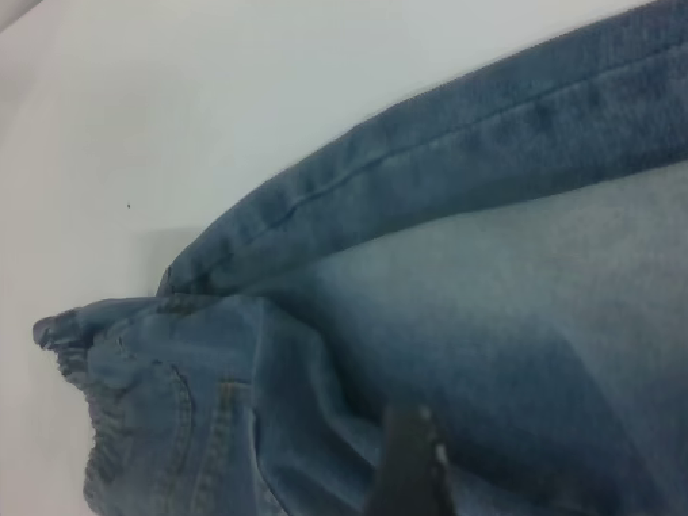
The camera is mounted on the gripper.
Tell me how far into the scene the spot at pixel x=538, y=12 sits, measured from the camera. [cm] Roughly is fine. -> About 25 centimetres.
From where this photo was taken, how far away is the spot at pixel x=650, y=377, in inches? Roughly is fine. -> About 9 inches.
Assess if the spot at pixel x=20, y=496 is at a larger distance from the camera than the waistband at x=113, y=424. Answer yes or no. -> Yes.
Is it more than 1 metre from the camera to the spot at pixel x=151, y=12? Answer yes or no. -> No.
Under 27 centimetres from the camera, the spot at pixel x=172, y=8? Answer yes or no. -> No.
